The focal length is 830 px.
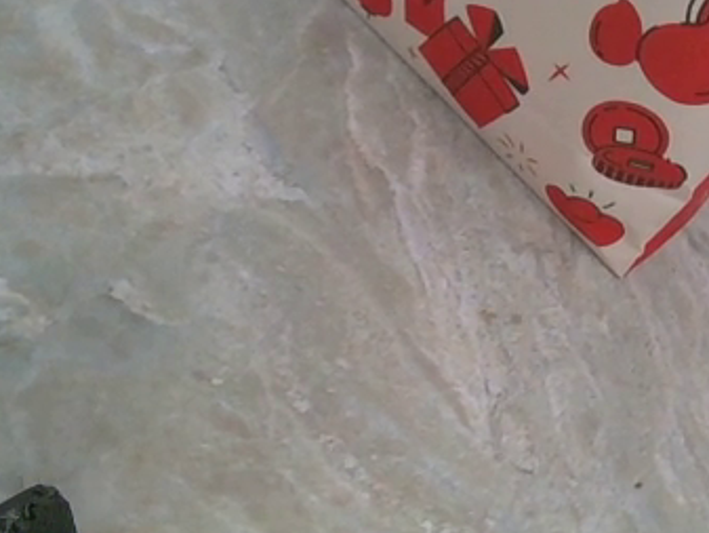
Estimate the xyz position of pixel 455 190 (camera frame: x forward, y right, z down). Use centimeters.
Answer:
(36.7, 4.6, -3.4)

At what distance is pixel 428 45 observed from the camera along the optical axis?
36.8 cm

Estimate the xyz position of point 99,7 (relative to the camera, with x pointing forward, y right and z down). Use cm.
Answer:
(35.2, -10.4, -10.7)

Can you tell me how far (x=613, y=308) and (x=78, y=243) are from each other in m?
0.22

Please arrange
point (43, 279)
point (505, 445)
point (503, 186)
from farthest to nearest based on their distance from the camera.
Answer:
point (503, 186) > point (505, 445) > point (43, 279)

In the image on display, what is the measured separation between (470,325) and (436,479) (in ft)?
0.22

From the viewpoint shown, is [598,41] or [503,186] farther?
[503,186]

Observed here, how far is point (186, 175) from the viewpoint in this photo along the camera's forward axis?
0.32 meters

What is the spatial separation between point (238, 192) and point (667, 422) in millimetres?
202

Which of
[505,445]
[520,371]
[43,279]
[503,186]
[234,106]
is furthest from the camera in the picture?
[503,186]

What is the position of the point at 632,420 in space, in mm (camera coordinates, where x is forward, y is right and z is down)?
(334, 116, 64)

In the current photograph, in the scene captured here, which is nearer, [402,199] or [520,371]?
[520,371]

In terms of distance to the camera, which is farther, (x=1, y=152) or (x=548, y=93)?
(x=548, y=93)

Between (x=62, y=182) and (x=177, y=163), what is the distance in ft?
0.14

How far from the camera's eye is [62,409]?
0.858 feet

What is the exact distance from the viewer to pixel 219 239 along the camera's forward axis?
31.3cm

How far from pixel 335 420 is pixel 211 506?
51 mm

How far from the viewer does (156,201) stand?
31.2cm

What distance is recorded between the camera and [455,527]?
28.3 cm

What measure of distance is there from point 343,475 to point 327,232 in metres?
0.10

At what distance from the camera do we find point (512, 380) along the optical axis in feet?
1.06

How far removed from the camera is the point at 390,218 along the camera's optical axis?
13.61 inches

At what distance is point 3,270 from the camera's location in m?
0.28
